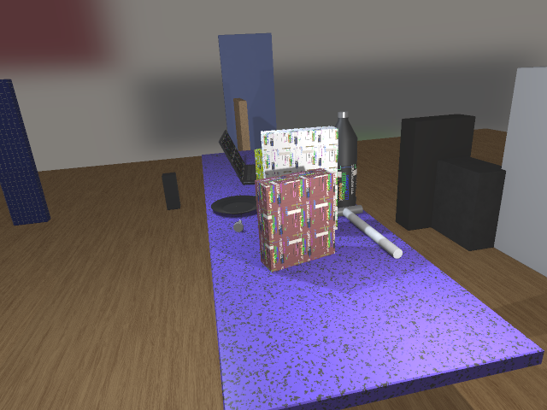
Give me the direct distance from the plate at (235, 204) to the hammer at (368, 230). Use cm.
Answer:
50.4 centimetres.
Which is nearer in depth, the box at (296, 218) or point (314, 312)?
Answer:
Point (314, 312).
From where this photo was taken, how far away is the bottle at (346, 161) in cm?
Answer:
111.0 centimetres.
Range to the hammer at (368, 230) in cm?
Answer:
97.7 centimetres.
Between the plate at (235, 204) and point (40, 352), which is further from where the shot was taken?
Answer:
Point (40, 352).
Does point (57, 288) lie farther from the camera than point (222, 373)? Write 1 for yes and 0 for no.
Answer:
1
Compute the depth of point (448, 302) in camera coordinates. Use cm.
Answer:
69.7 centimetres.
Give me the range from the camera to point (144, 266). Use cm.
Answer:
227.0 centimetres.
